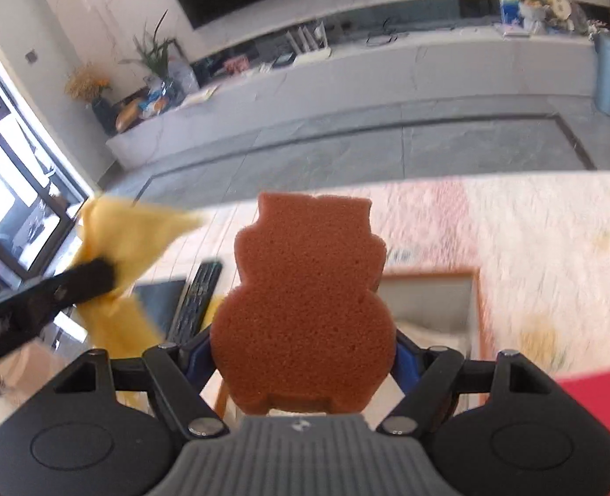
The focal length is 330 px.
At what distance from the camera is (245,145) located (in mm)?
1641

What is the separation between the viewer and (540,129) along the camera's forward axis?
100.6cm

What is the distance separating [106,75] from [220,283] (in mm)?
2240

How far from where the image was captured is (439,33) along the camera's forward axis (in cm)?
122.2

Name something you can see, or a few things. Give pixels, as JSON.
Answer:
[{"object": "wood-rimmed tray", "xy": [478, 304]}, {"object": "yellow cloth", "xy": [129, 238]}]

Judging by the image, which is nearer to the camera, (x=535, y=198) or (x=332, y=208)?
(x=332, y=208)

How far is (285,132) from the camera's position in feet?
5.207

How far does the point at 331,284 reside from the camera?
106mm

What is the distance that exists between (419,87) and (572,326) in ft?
4.606

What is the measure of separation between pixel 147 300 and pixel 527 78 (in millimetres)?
1685

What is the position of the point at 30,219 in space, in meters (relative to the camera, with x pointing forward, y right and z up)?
(2.136, -2.424, 0.266)

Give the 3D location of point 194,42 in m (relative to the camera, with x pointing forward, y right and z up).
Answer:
(1.569, -0.646, 1.199)

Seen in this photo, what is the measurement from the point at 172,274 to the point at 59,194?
239.5 cm

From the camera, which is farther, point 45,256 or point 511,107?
point 45,256

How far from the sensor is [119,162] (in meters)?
2.095

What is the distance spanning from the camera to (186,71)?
1694 millimetres

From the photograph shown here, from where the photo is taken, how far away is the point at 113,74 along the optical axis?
1.762 meters

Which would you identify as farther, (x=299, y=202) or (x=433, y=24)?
(x=433, y=24)
